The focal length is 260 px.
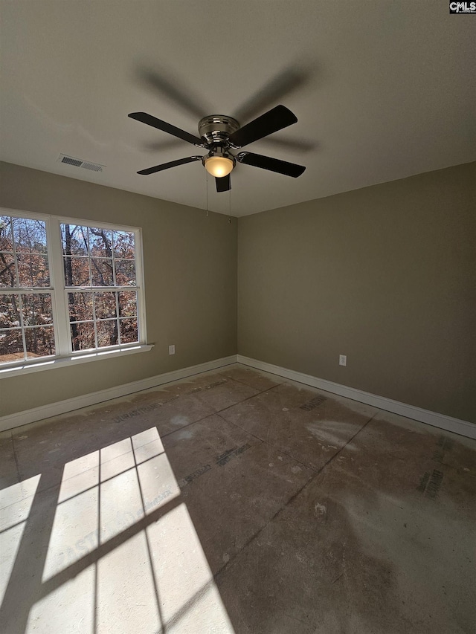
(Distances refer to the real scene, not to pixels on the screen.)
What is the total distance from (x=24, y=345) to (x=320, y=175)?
340 centimetres

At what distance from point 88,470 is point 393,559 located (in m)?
2.02

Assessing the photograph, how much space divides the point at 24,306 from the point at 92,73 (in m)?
2.13

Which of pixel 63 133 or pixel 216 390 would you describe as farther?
pixel 216 390

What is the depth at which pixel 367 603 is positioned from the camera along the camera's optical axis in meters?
1.17

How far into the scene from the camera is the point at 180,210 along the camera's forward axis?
357cm

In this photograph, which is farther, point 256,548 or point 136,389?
point 136,389

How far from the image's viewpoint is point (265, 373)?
408cm

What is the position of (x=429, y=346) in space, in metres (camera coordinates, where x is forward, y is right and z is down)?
(2.62, 1.91, 0.30)

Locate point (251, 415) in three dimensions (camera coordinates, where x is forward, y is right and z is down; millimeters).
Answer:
(2801, 147, 1048)

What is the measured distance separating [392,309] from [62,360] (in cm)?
356

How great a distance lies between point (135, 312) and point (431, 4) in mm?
3331

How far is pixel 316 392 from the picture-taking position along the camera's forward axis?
11.2 feet

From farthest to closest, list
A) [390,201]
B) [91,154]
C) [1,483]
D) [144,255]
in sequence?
[144,255] → [390,201] → [91,154] → [1,483]

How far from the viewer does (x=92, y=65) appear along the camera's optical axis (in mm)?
1330

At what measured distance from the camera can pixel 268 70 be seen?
1.35 m

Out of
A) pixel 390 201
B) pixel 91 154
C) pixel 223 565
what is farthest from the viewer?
pixel 390 201

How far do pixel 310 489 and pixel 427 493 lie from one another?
79 centimetres

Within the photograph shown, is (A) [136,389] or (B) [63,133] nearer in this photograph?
(B) [63,133]

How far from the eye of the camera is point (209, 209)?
3867mm

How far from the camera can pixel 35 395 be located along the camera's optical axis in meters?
2.62

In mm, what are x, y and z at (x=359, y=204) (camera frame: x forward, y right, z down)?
(2971, 1377, -1281)

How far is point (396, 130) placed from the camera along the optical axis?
1.83 meters
